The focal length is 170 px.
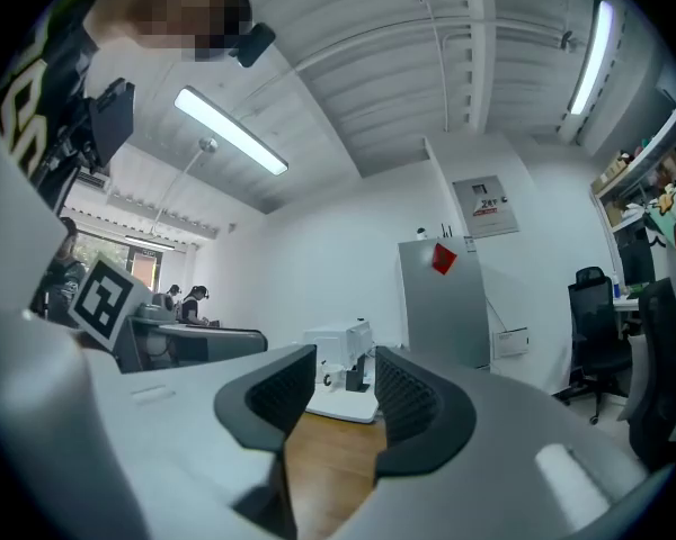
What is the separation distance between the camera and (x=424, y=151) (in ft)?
5.44

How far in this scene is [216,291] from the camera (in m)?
3.10

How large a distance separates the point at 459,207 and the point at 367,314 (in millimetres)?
1292

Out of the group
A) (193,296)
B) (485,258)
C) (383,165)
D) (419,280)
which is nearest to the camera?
(419,280)

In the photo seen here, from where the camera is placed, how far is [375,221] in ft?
5.78

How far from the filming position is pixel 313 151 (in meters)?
1.73

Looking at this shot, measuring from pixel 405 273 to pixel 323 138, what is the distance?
1.67 meters

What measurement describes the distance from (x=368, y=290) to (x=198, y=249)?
499.5cm

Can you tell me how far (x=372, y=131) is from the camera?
1.47 m

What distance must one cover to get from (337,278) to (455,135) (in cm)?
205.1

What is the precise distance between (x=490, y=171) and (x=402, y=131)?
3.248 ft

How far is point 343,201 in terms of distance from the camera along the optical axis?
2.01m

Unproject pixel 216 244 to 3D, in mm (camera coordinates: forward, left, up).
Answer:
(3471, 2824, 575)

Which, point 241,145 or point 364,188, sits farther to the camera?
point 364,188

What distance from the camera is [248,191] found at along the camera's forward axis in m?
2.33

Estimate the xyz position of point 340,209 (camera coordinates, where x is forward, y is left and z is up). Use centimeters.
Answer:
(200.3, -3.2, 73.9)

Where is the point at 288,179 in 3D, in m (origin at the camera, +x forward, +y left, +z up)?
(2.160, 0.693, 1.266)

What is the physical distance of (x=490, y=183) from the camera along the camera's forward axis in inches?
42.64

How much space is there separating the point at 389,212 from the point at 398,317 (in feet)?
3.57

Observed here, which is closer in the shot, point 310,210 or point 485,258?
point 485,258

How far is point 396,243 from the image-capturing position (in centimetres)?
161.9

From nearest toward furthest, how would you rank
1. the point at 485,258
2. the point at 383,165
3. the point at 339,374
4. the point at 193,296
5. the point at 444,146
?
the point at 339,374
the point at 485,258
the point at 444,146
the point at 383,165
the point at 193,296
